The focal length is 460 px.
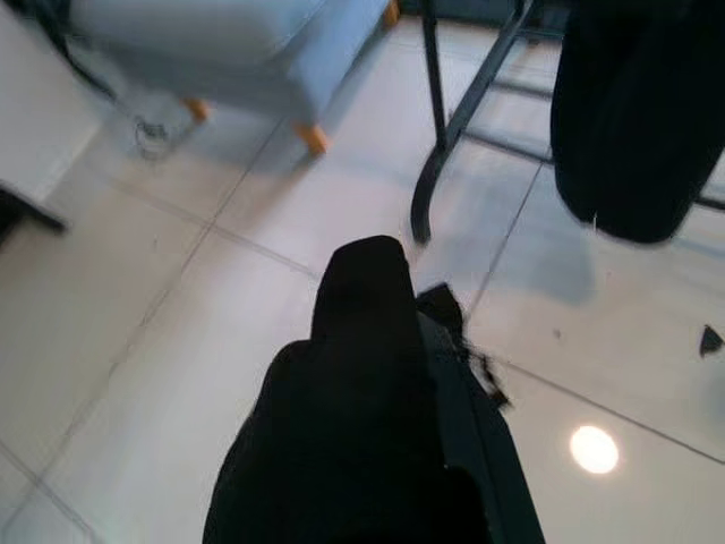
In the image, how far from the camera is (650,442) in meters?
0.599

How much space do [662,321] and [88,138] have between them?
1.210m

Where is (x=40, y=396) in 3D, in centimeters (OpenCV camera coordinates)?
(-64.6, 26.2, 92.8)

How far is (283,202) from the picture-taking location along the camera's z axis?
0.960m

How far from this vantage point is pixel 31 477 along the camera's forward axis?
870mm

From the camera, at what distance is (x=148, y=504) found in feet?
2.585

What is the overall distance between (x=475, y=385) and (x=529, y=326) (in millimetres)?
671

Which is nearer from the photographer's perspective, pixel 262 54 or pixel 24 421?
pixel 262 54

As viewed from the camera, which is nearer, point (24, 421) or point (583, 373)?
point (583, 373)

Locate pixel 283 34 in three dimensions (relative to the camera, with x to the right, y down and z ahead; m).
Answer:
(-0.105, -0.314, 0.626)

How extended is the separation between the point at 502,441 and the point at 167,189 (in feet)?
3.636

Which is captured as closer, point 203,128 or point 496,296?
point 496,296

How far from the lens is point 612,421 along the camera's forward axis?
62.0 centimetres

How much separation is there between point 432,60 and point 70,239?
0.936 m

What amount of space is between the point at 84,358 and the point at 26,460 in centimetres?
20.7

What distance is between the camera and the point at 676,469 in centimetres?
58.0

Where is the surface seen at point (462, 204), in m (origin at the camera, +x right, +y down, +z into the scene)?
(0.184, -0.112, 0.840)

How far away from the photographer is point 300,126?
0.911 metres

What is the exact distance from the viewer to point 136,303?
954mm

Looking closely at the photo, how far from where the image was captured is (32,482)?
866 mm

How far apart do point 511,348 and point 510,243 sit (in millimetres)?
184
